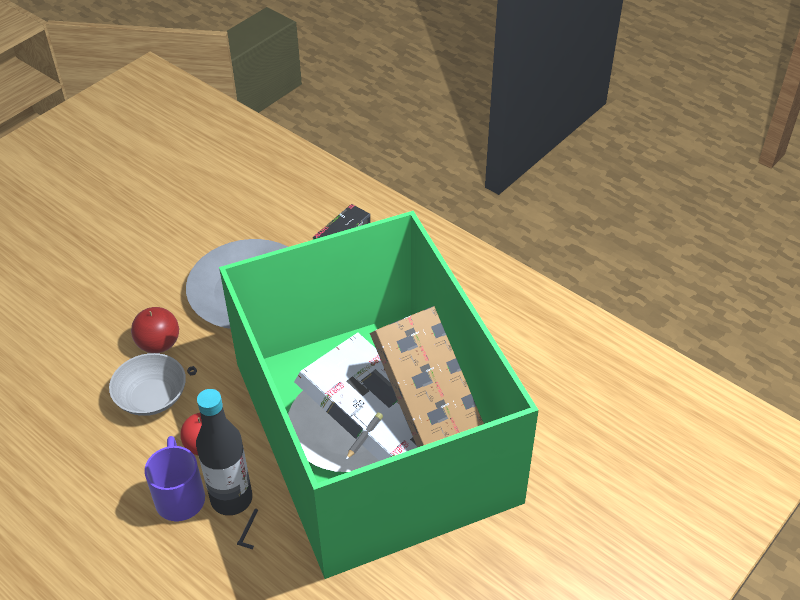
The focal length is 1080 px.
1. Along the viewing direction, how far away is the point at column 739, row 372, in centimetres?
267 cm
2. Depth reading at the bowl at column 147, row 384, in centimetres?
166 cm
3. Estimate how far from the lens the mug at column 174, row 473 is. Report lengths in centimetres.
154 cm
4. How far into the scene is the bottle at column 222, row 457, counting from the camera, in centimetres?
141 cm
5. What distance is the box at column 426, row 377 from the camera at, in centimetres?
147 cm
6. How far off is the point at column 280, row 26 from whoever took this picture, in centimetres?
329 cm
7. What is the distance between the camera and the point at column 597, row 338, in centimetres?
172 cm
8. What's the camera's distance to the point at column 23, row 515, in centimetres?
151 cm
